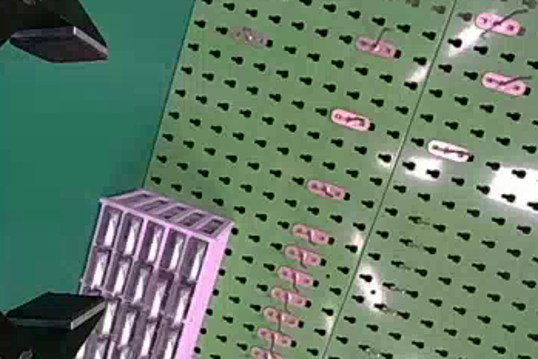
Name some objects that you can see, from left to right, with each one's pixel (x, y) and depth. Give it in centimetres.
1. pink storage organizer: [154, 258], 58.6 cm
2. pink pegboard hook: [245, 34], 68.3 cm
3. pink pegboard hook: [272, 315], 73.3 cm
4. pink pegboard hook: [279, 339], 73.4 cm
5. pink pegboard hook: [289, 298], 72.3 cm
6. pink pegboard hook: [296, 278], 71.7 cm
7. pink pegboard hook: [304, 256], 70.9 cm
8. pink pegboard hook: [313, 236], 70.2 cm
9. pink pegboard hook: [326, 190], 69.4 cm
10. pink pegboard hook: [347, 119], 67.0 cm
11. pink pegboard hook: [378, 46], 64.9 cm
12. pink pegboard hook: [447, 151], 65.4 cm
13. pink pegboard hook: [489, 22], 61.9 cm
14. pink pegboard hook: [494, 80], 62.7 cm

